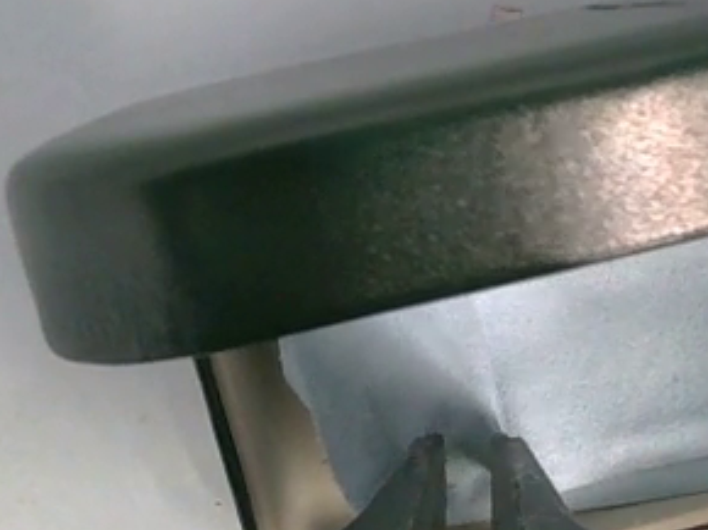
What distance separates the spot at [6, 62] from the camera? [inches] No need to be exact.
Approximately 6 in
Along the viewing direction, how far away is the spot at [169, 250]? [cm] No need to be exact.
Approximately 7 cm
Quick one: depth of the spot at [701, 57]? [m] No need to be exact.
Approximately 0.07 m
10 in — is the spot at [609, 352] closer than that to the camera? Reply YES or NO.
YES
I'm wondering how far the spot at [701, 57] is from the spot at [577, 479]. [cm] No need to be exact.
Approximately 10 cm
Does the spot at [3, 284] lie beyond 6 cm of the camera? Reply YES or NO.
YES
